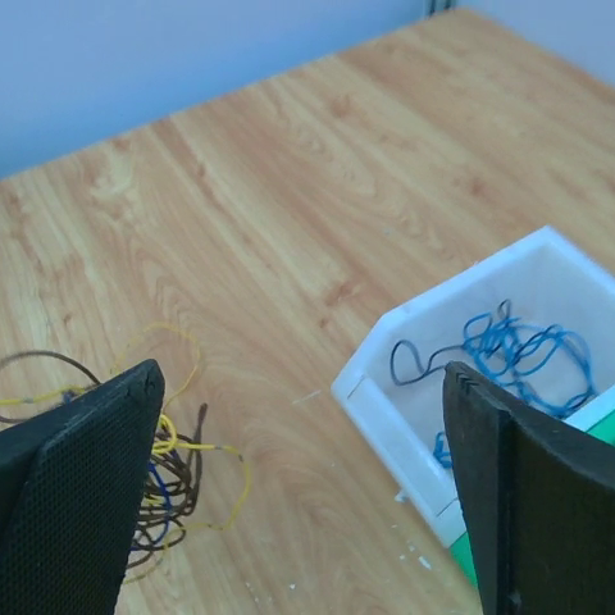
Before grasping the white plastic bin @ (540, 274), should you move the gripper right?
Yes

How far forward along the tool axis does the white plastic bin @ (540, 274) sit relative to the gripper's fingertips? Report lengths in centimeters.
About 18.2 cm

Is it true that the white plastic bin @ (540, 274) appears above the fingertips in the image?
Yes

